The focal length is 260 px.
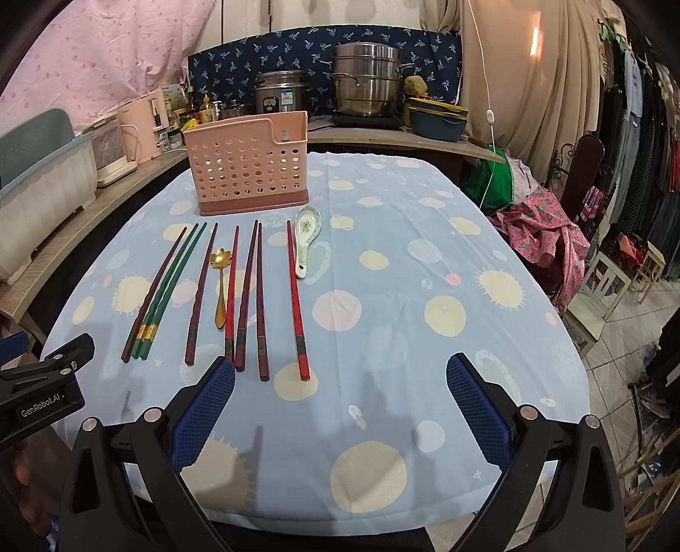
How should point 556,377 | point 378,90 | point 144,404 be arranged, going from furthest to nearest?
point 378,90 > point 556,377 > point 144,404

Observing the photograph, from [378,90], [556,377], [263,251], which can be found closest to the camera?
[556,377]

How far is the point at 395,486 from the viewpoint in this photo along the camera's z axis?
0.436ft

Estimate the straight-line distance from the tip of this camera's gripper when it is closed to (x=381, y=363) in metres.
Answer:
0.09

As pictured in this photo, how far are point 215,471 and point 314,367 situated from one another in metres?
0.11

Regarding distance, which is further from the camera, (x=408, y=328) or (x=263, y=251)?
(x=263, y=251)

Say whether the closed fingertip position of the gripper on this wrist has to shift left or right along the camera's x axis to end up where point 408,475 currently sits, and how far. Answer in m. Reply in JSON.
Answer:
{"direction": "right", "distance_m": 0.043}

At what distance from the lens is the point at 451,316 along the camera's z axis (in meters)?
0.24

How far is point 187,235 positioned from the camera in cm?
34.1

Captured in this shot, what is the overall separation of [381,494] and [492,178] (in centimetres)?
108.4

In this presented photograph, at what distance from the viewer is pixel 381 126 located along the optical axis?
882mm

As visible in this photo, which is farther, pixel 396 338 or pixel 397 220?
pixel 397 220

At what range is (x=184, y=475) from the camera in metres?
0.12

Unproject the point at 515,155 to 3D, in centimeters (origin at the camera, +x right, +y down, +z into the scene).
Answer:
(94.4, -71.1, 107.5)

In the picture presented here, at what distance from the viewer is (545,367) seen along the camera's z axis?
0.19 metres

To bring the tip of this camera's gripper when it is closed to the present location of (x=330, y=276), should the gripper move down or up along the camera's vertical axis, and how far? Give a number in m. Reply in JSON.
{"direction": "up", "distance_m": 0.046}

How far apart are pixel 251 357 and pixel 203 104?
1319mm

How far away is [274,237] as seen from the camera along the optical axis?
0.33 meters

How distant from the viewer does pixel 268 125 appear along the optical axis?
0.30 metres

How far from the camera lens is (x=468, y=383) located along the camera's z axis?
3.52 inches

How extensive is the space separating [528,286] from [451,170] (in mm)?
778

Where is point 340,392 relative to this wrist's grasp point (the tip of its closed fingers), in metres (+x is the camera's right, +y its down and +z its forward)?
(-0.002, 0.043, 0.056)

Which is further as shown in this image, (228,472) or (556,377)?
(556,377)

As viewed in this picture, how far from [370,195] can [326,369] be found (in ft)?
1.08

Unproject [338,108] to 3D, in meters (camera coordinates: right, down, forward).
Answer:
(-0.012, -0.719, 0.896)

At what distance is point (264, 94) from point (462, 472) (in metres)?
1.24

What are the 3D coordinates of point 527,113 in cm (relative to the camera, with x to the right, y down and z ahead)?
(94.4, -87.5, 86.6)
